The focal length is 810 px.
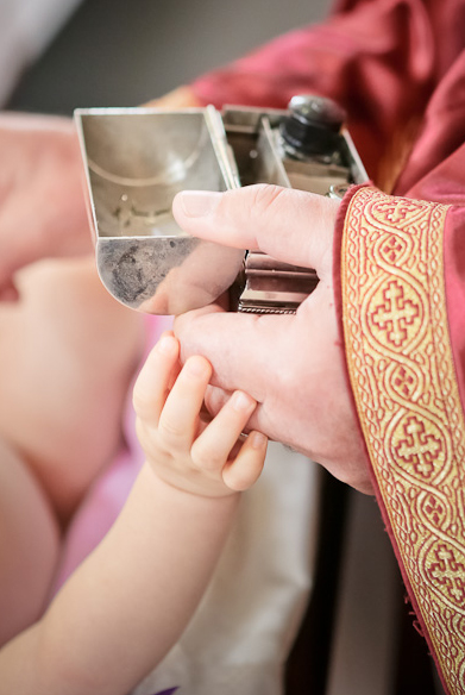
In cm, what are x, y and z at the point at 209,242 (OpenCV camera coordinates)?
(-1, -4, 33)

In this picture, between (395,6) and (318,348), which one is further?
(395,6)

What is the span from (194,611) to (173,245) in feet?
0.82

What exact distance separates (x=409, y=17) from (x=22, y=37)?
0.74 metres

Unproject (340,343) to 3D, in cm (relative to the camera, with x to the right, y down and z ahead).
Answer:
(4, 0, 32)

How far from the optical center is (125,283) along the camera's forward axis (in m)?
0.34

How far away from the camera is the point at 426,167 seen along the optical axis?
0.42 metres

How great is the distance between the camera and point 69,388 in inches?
26.6

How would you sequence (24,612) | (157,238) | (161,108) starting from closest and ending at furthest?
(157,238)
(161,108)
(24,612)

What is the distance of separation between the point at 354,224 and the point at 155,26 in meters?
0.89

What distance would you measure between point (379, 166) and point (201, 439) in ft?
0.60

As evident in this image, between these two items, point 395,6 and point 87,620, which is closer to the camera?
point 87,620

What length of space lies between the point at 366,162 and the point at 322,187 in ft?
0.20

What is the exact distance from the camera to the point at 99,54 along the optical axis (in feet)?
3.28

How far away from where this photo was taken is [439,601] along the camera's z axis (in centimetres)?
35

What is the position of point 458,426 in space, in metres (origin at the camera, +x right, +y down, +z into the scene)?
(0.09, 0.03, 0.32)

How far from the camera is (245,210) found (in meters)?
0.33

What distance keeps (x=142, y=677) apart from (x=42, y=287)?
353mm

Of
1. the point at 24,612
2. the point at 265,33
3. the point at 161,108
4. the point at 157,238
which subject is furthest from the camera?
the point at 265,33

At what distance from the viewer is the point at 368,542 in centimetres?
59

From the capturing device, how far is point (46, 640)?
45 cm

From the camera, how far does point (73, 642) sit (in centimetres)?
44

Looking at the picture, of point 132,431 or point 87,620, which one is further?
point 132,431
